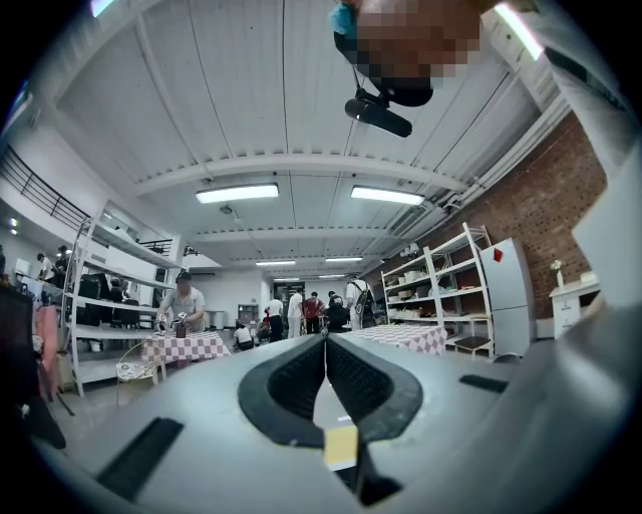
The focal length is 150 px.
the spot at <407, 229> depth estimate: 11.0 ft
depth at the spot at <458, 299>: 7.9 ft
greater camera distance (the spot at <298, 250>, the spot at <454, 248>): the spot at <298, 250>
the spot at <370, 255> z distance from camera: 17.2 ft
